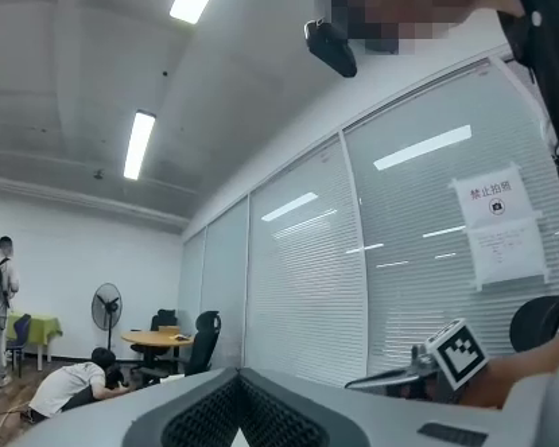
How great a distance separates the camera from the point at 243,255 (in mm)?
1998

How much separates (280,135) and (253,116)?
889mm

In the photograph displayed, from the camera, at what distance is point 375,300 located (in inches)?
38.63

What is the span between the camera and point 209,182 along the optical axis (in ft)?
10.74

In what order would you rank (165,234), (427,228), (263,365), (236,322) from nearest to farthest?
1. (427,228)
2. (263,365)
3. (236,322)
4. (165,234)

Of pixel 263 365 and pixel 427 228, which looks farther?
pixel 263 365

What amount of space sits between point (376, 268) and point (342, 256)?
21.9 cm

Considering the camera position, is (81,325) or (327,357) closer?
(327,357)

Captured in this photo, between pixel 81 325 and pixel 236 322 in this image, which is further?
pixel 81 325

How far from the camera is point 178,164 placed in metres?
3.33

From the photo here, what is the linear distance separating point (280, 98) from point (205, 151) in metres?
1.53

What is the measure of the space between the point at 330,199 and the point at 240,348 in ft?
4.86

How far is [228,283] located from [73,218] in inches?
125.66

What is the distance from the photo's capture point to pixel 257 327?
1544 mm

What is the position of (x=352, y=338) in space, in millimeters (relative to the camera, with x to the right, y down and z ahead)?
(419, 603, 984)

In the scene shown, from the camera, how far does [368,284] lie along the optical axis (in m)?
1.03

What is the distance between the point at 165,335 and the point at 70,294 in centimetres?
198.7

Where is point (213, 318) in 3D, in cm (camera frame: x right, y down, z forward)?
(-52.5, 76.3, 145.9)

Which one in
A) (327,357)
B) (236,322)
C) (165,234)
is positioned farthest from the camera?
(165,234)

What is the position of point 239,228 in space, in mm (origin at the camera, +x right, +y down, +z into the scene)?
(-438, 45, 2206)

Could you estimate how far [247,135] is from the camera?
8.677ft

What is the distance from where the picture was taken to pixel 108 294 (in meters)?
2.46

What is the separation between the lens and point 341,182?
136.9 cm
